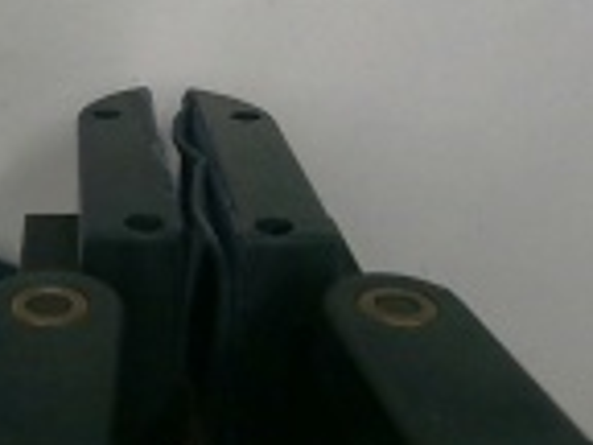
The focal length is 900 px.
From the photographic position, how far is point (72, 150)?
0.106m

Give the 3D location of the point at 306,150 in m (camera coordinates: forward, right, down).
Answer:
(0.113, 0.001, -0.009)

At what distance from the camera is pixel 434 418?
65 millimetres

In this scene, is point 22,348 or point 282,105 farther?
point 282,105

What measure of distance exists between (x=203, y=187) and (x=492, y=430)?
0.128ft

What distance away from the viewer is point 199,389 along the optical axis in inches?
3.33

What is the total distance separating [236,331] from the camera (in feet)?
0.264

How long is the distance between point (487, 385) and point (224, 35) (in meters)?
0.058

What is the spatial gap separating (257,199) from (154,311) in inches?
0.57

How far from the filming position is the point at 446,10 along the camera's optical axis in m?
0.117

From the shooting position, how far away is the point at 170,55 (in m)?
0.109

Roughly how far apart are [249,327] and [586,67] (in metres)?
0.063

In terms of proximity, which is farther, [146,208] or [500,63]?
[500,63]

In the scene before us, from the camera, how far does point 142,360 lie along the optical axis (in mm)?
79

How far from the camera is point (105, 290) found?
75mm

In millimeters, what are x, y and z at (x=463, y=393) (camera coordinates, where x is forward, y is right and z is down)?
(69, 11, 12)

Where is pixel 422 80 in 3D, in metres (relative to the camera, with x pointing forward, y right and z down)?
(0.116, 0.015, -0.018)

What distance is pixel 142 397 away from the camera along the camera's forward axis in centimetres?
7.9

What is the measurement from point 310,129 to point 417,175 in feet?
0.047
